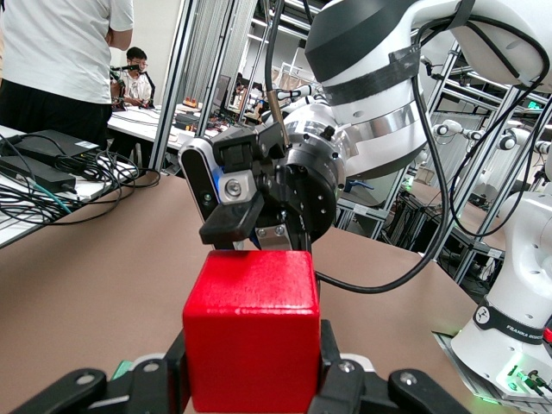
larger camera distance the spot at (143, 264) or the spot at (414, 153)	the spot at (143, 264)
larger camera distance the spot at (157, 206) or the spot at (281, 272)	the spot at (157, 206)
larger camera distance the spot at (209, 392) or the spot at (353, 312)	the spot at (353, 312)
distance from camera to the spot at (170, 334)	0.547m
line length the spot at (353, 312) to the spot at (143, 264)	0.496m
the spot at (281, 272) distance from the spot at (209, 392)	0.051m
